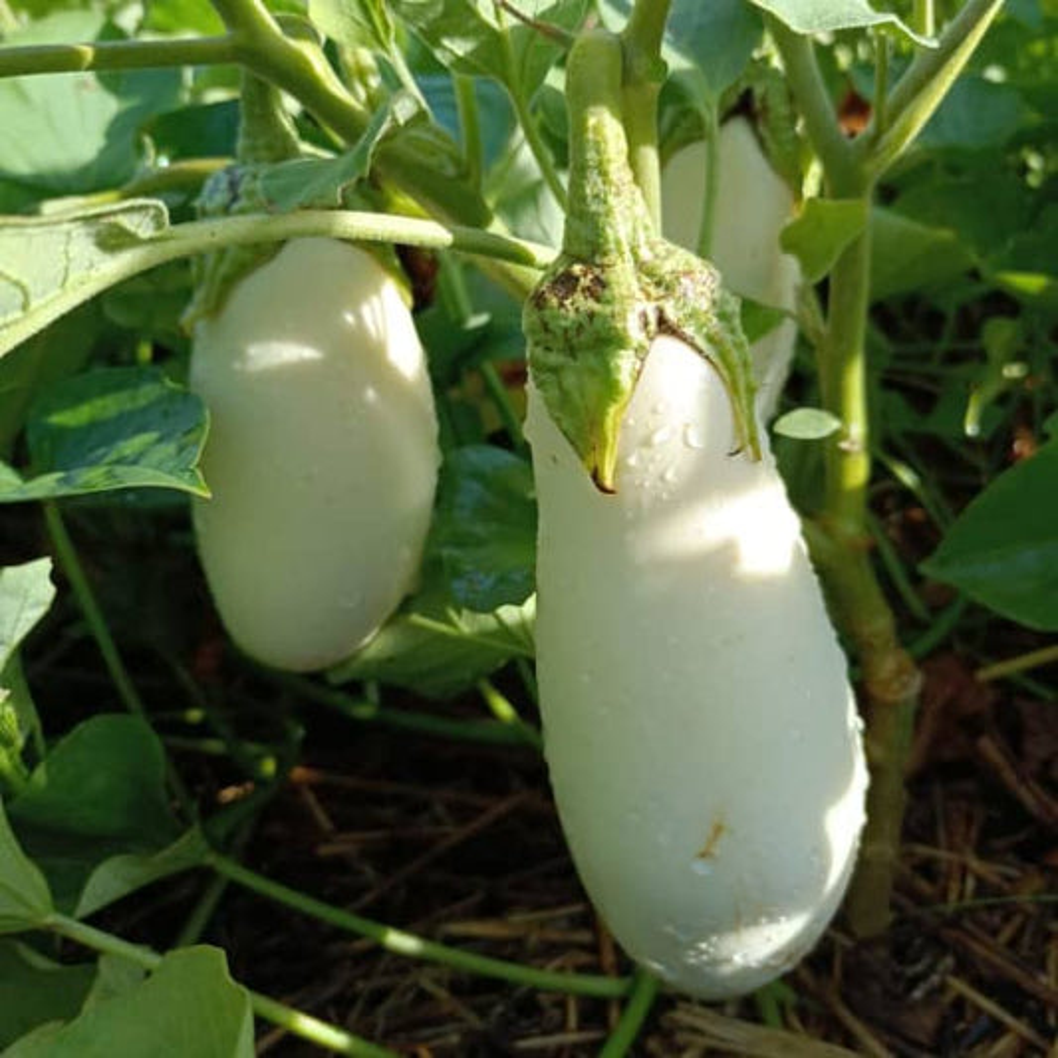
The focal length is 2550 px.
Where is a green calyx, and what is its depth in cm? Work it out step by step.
Position in the image: (620, 284)
Edges: (592, 30), (616, 487)
Size in the image = √((616 − 592)² + (487 − 30)²) = 458 px
Actual size ≈ 9.1 cm
Distance = focal length × actual size ÷ size in the image = 2550 × 9.1 ÷ 458 = 50.7 cm
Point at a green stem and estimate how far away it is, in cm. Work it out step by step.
Position in the image: (415, 941)
Edges: (209, 862), (618, 997)
Size in the image = √((618 − 209)² + (997 − 862)²) = 431 px
Actual size ≈ 11.0 cm
Distance = focal length × actual size ÷ size in the image = 2550 × 11.0 ÷ 431 = 65.1 cm
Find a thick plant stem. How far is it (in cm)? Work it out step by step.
Position in the image: (862, 586)
Edges: (862, 187), (886, 925)
Size in the image = √((886 − 862)² + (925 − 187)²) = 738 px
Actual size ≈ 18.0 cm
Distance = focal length × actual size ÷ size in the image = 2550 × 18.0 ÷ 738 = 62.2 cm
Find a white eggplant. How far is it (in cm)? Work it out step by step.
Position in the image: (695, 689)
Edges: (654, 344), (737, 993)
Size in the image = √((737 − 654)² + (993 − 344)²) = 654 px
Actual size ≈ 14.0 cm
Distance = focal length × actual size ÷ size in the image = 2550 × 14.0 ÷ 654 = 54.6 cm
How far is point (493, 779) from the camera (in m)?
0.752
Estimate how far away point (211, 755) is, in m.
0.769
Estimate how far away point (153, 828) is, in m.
0.654
